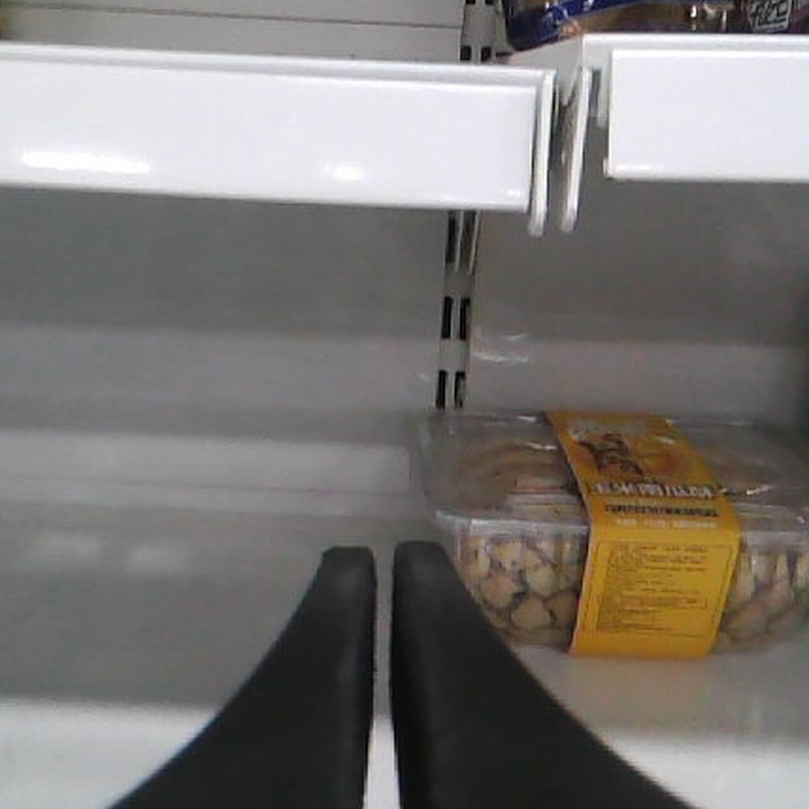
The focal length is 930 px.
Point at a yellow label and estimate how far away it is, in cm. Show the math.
Location: (666, 525)
Edges: (591, 537), (738, 523)
Span in the image = sqrt((738 - 591)**2 + (537 - 523)**2) = 148 px
Real span ~ 7.2 cm
Distance from the camera = focal length * real span / span in the image = 930 * 7.2 / 148 = 45.2 cm
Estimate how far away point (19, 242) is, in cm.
58.8
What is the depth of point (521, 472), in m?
0.510
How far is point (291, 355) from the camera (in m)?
0.603
